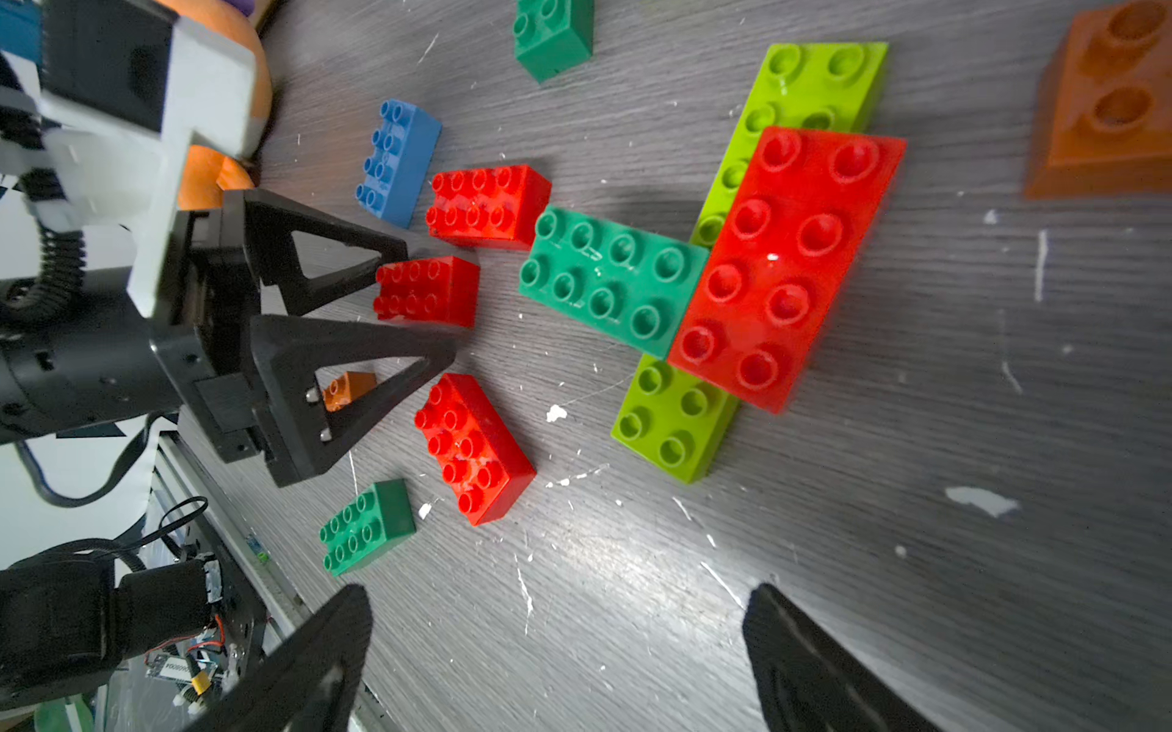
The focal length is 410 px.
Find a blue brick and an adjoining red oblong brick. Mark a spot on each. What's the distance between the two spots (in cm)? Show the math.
Blue brick: pixel (405, 138), depth ≈ 24.4 cm
Adjoining red oblong brick: pixel (815, 184), depth ≈ 10.0 cm
Gap in the image plane ≈ 17.8 cm
Depth gap = 24.4 - 10.0 = 14.4 cm
Straight-line distance = sqrt(gap in the image plane^2 + depth gap^2) = sqrt(17.8^2 + 14.4^2) = 22.9 cm
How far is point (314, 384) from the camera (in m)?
0.165
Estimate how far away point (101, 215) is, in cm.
14.0
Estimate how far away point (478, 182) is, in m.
0.195
